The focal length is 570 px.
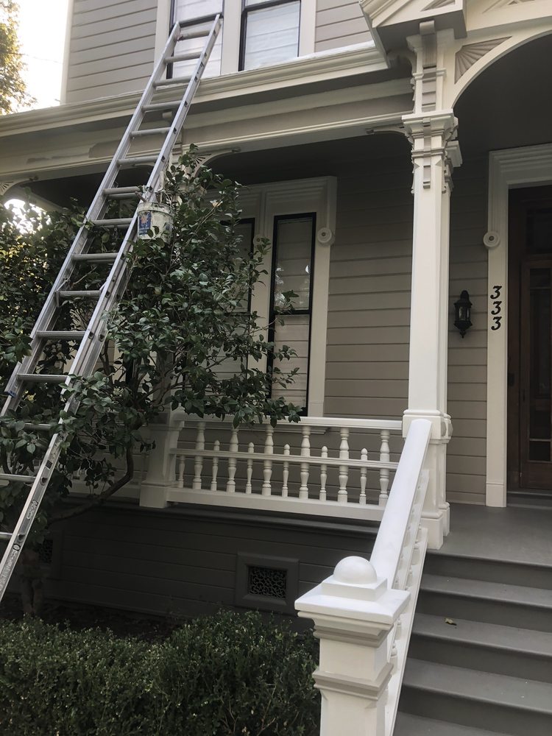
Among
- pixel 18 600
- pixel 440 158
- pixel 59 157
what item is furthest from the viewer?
pixel 59 157

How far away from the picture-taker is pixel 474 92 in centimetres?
452

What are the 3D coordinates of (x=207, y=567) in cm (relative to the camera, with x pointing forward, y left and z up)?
(421, 51, -149)

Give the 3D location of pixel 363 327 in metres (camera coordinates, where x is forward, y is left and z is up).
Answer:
(5.66, -0.88, 0.40)

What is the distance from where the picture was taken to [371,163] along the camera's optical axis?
584 cm

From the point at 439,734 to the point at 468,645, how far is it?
0.49m

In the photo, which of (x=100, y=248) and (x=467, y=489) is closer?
(x=100, y=248)

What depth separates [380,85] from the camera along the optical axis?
4.49 m

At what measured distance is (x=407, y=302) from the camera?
5.54 metres

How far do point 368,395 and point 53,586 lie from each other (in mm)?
3267

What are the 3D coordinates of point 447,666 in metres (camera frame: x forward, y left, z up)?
(2.81, -0.85, -1.48)

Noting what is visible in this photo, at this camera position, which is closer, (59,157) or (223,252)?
(223,252)

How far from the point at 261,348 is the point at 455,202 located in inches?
105

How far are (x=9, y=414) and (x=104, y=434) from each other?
0.65 meters

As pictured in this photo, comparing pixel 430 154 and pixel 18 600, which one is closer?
pixel 430 154

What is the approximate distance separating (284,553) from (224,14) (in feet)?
17.5

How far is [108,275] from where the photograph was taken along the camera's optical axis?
3.88 meters

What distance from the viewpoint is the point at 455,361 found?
5.32 m

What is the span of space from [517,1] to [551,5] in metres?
0.24

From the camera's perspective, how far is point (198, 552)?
4258mm

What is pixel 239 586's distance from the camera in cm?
411

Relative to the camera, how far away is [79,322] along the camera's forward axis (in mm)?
5395

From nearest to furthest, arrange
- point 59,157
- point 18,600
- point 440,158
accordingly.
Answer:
1. point 440,158
2. point 18,600
3. point 59,157
